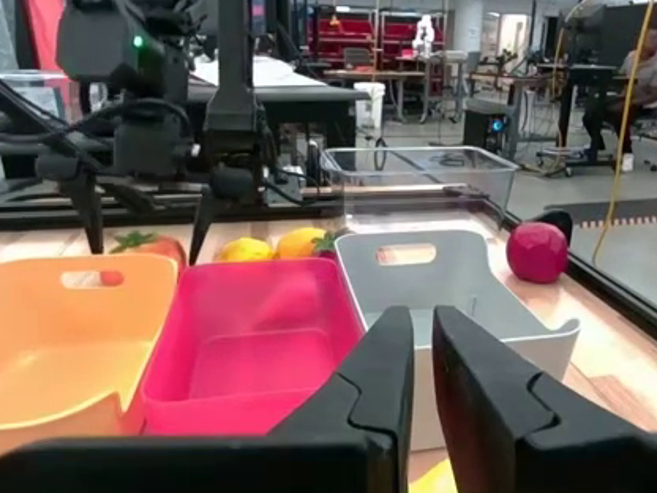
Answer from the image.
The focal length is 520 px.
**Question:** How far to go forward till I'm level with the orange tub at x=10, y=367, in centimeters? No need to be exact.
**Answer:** 23 centimeters.

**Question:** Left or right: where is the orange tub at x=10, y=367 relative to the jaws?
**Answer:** Left.

